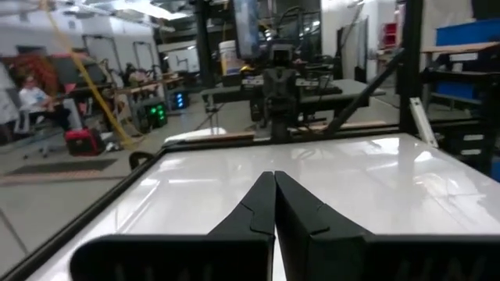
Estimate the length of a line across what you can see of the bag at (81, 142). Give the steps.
Physical size ≈ 54.2 cm
Edge pixels: (66, 142), (103, 142)
Size in the image = 103 − 66 = 37 px
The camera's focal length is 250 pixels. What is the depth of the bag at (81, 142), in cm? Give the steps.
Depth = focal length × physical size / size in the image = 250 × 54.2 / 37 = 366.2 cm
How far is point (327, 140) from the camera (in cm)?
73.7
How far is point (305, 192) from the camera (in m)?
0.084
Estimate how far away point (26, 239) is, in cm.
194.2
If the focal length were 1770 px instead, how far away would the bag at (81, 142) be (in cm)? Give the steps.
Depth = focal length × physical size / size in the image = 1770 × 54.2 / 37 = 2592.8 cm
